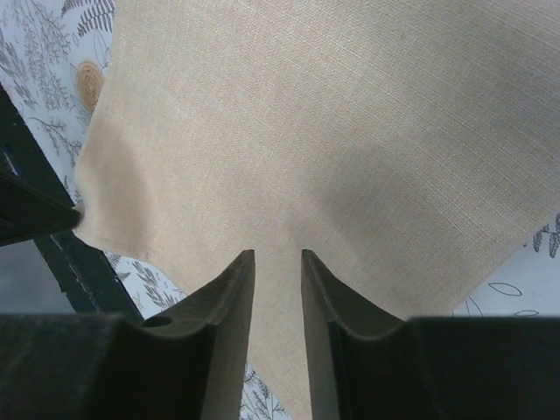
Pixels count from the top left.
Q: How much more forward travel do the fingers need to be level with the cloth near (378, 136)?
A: 4.7 cm
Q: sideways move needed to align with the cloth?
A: 4.6 cm to the right
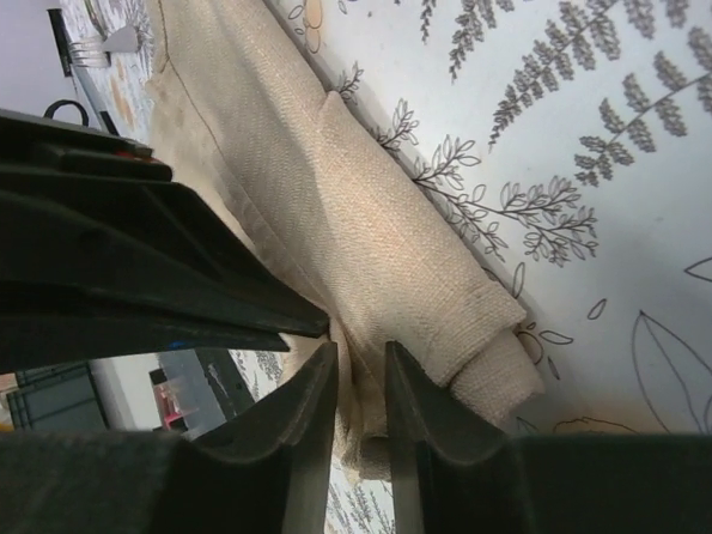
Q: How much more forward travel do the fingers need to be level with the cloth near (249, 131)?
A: 8.5 cm
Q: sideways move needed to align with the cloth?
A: 4.4 cm to the left
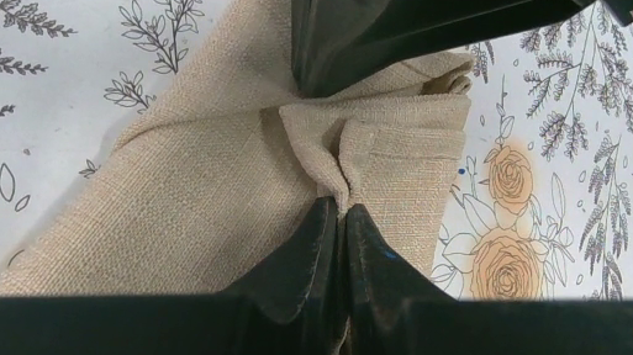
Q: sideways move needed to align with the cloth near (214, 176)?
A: 3.5 cm to the left
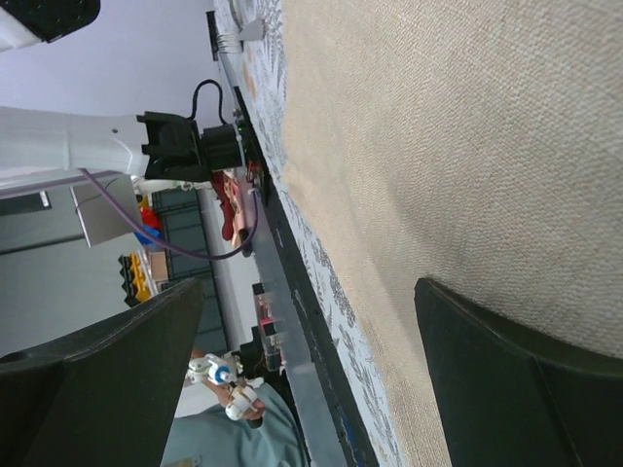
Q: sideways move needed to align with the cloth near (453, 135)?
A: 4.2 cm to the right
